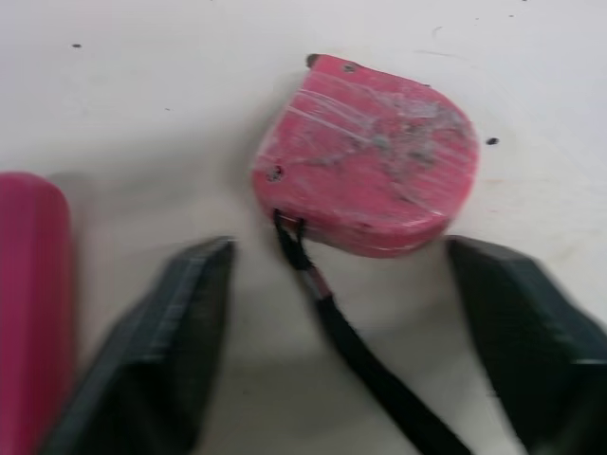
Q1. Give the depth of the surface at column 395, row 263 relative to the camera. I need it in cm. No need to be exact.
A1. approximately 11 centimetres

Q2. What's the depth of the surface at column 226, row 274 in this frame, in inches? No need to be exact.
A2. approximately 4 inches

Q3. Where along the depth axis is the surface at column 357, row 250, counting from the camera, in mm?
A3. approximately 103 millimetres

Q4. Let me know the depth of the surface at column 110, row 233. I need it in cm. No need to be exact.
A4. approximately 11 centimetres

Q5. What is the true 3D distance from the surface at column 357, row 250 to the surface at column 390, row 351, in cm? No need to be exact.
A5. approximately 3 centimetres

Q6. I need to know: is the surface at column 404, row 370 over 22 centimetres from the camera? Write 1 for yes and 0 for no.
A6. 0

